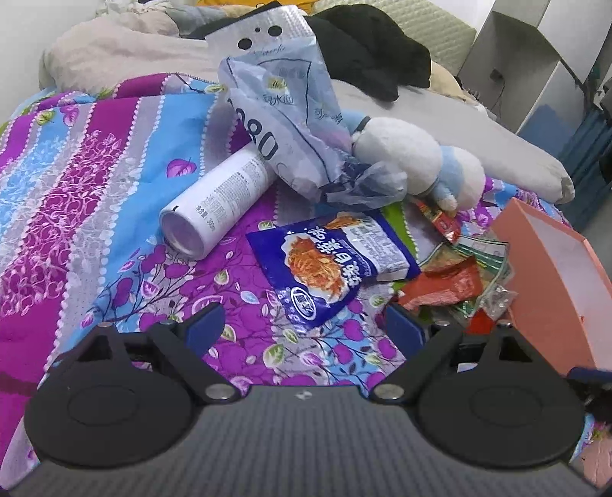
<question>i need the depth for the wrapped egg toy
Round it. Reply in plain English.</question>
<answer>I can't answer that: there isn't a wrapped egg toy in the photo.</answer>
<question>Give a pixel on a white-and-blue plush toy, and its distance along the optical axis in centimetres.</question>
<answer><421, 164>, 36 centimeters</answer>
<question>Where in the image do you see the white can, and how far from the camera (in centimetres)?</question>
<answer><214, 199>, 25 centimeters</answer>
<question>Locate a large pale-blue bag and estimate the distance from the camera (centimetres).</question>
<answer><291, 126>, 27 centimeters</answer>
